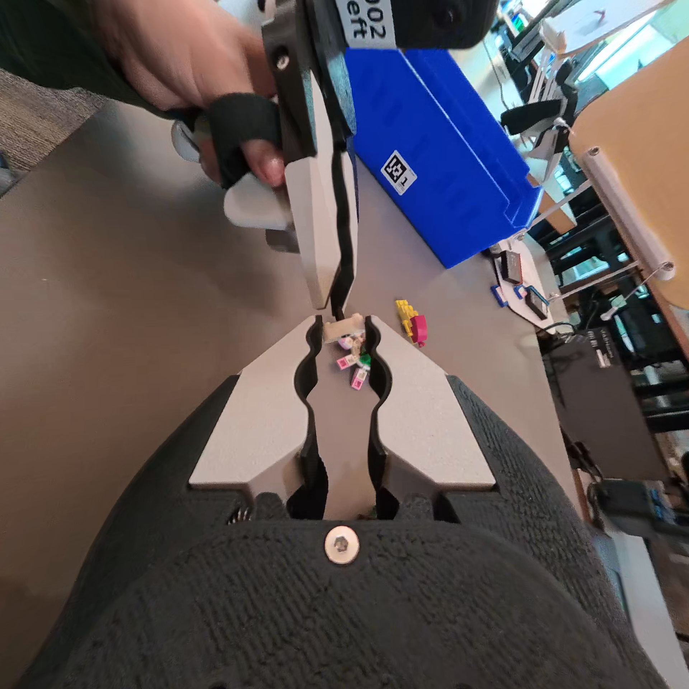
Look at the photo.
[INFO] the spot at [34, 451] depth (from camera) (inches): 5
[INFO] the spot at [174, 624] ↔ the spot at [92, 138] distance (inches): 10
[INFO] measured distance the spot at [76, 191] to the spot at [683, 352] (inches): 76
[INFO] distance from the spot at [192, 426] to the spot at [34, 451] (inches): 4
[INFO] the spot at [192, 426] z distance from camera (inches): 3
[INFO] the spot at [683, 352] depth (from camera) (inches): 49
[INFO] more distant: the spot at [174, 624] or the spot at [76, 191]: spot at [76, 191]
[INFO] the spot at [92, 138] z-depth (inches): 7
